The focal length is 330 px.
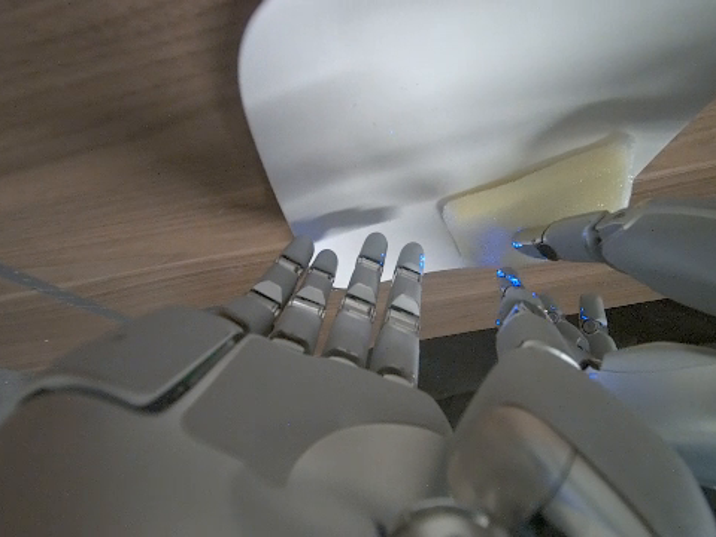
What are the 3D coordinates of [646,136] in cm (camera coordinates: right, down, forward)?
(16.9, -7.1, 19.0)

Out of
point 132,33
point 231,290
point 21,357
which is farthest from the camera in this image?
point 21,357

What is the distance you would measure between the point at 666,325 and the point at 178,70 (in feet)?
2.15

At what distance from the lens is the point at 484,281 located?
0.36 meters

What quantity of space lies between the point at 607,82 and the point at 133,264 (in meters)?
0.32

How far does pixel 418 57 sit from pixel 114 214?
19.1cm

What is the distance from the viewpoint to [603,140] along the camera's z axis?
18.8 cm

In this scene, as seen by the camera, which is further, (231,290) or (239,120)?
(231,290)

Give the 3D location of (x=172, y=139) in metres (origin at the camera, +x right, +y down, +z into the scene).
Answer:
(-0.089, -0.057, 0.165)

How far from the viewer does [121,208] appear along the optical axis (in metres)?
0.20

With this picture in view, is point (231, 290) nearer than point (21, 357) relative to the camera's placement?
Yes

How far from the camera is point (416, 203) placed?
0.717 ft

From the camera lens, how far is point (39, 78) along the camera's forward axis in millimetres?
135

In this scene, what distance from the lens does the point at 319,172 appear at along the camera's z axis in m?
0.19

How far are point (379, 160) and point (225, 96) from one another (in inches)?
3.11

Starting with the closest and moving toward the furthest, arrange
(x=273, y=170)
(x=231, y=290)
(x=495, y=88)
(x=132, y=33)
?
(x=132, y=33), (x=495, y=88), (x=273, y=170), (x=231, y=290)

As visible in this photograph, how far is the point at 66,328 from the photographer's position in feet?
1.13

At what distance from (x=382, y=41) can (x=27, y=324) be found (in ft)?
1.33

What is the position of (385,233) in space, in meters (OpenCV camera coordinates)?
(0.021, -0.023, 0.243)

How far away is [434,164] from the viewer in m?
0.19

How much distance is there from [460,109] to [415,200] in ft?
0.21

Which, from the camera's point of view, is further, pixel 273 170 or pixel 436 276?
pixel 436 276

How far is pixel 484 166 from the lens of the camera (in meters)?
0.20
